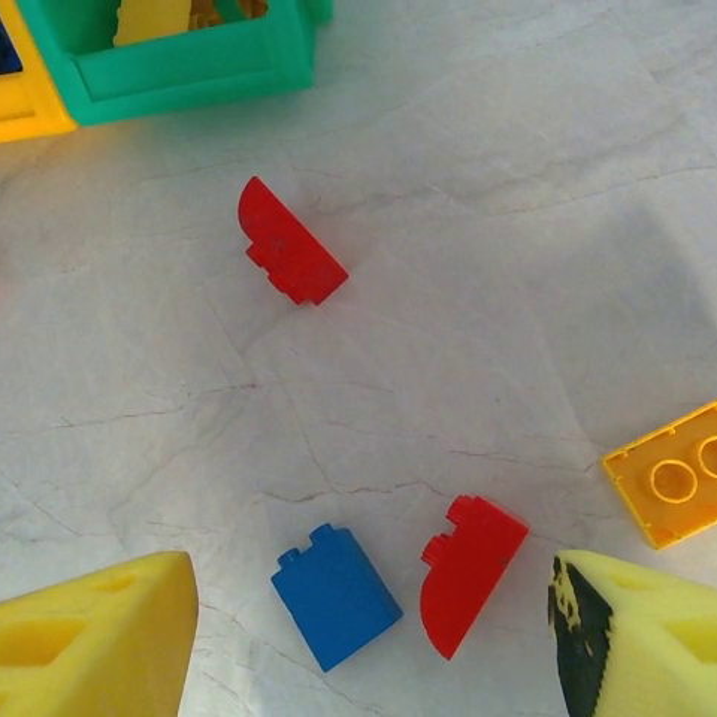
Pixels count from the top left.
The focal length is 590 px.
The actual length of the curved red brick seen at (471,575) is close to 0.04 m.
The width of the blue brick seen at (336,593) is 0.03 m.
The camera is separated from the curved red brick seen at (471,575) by 0.18 m.
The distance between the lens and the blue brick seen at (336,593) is 0.21 m.
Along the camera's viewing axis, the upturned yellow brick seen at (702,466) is 0.18 m out.
